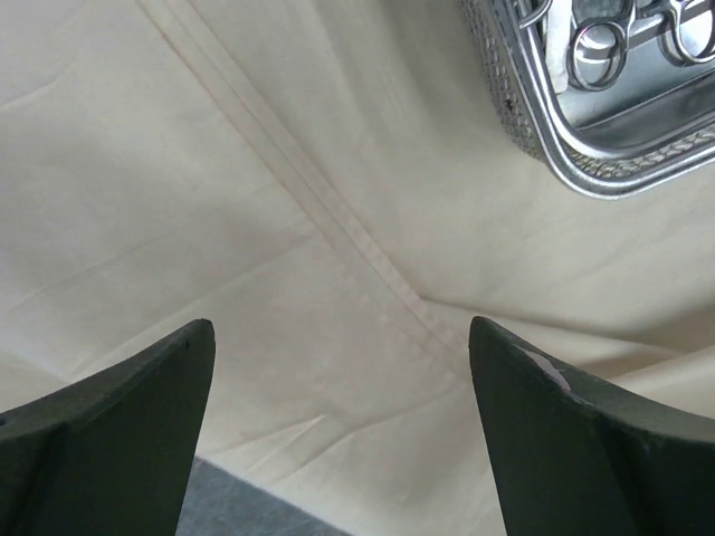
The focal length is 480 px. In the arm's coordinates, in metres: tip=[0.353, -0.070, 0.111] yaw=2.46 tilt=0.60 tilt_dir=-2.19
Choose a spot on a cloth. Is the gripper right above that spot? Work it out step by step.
Cloth: pixel (88, 223)
Where the gripper would land: (350, 252)
Error right in the image ~ -0.131 m
Error up in the image ~ 0.016 m
Image right, in the arm's axes = (cos(yaw), sin(yaw)) = (cos(2.46), sin(2.46)) = (-0.777, 0.630)
Image up, in the arm's axes = (-sin(yaw), cos(yaw)) = (-0.630, -0.777)
Move = error right * image right + error up * image up = -0.131 * (-0.777, 0.630) + 0.016 * (-0.630, -0.777) = (0.092, -0.095) m
Target = tip + move = (0.353, -0.070) + (0.092, -0.095) = (0.445, -0.165) m
Length of the move = sqrt(0.092**2 + (-0.095)**2) = 0.132 m
Lined up (within 0.02 m)? 0.132 >= 0.02, so no
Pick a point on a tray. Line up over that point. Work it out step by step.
Tray: pixel (580, 179)
Where the gripper would land: (350, 252)
Error right in the image ~ 0.080 m
Error up in the image ~ 0.043 m
Image right, in the arm's axes = (cos(yaw), sin(yaw)) = (cos(2.46), sin(2.46)) = (-0.777, 0.630)
Image up, in the arm's axes = (-sin(yaw), cos(yaw)) = (-0.630, -0.777)
Move = error right * image right + error up * image up = 0.080 * (-0.777, 0.630) + 0.043 * (-0.630, -0.777) = (-0.089, 0.017) m
Target = tip + move = (0.353, -0.070) + (-0.089, 0.017) = (0.264, -0.053) m
Length of the move = sqrt((-0.089)**2 + 0.017**2) = 0.091 m
Lined up to begin with (within 0.02 m)? 0.091 >= 0.02, so no
